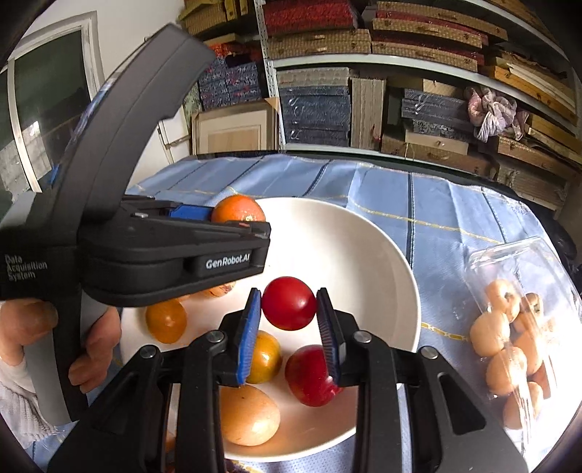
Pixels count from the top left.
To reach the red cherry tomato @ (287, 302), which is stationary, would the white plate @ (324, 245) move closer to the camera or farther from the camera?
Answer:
closer
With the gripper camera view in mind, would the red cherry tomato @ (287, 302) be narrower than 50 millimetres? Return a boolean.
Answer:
true
